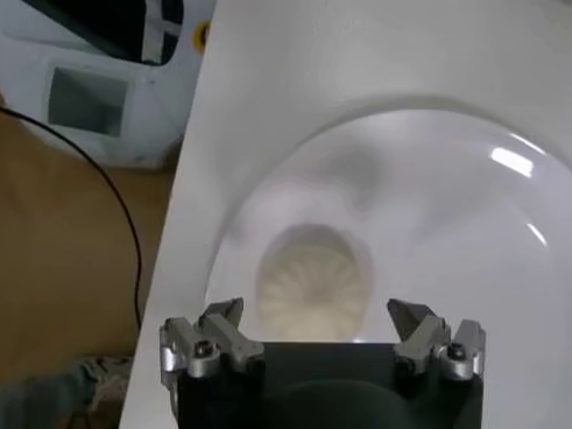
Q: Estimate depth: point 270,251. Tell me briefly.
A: The depth of point 270,251 is 11.4 inches.
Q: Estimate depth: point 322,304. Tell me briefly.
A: The depth of point 322,304 is 11.2 inches.
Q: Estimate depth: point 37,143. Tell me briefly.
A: The depth of point 37,143 is 43.1 inches.
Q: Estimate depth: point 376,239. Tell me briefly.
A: The depth of point 376,239 is 11.6 inches.
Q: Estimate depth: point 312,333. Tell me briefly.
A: The depth of point 312,333 is 11.2 inches.
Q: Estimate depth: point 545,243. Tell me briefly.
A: The depth of point 545,243 is 11.4 inches.
